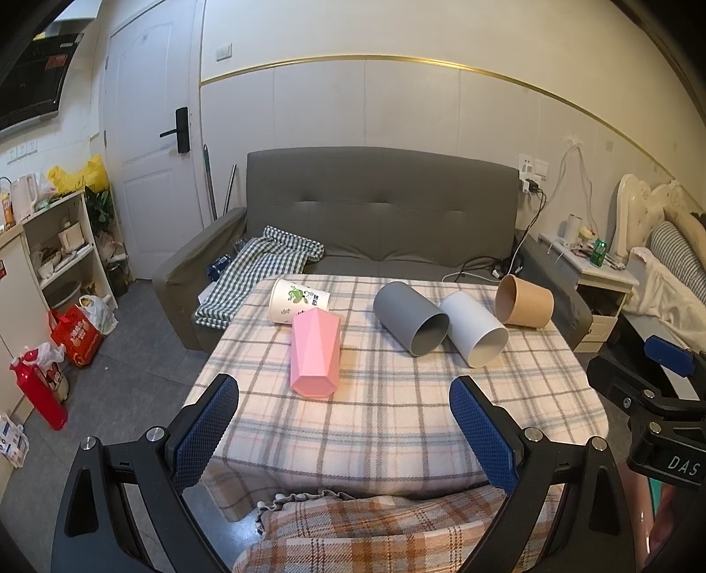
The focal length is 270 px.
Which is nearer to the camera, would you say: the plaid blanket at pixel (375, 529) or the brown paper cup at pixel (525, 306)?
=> the plaid blanket
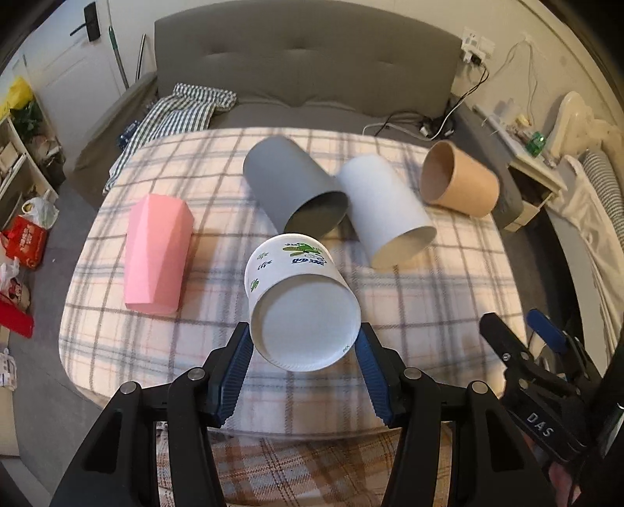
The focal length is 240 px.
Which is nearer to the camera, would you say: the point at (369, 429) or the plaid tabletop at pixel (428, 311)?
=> the point at (369, 429)
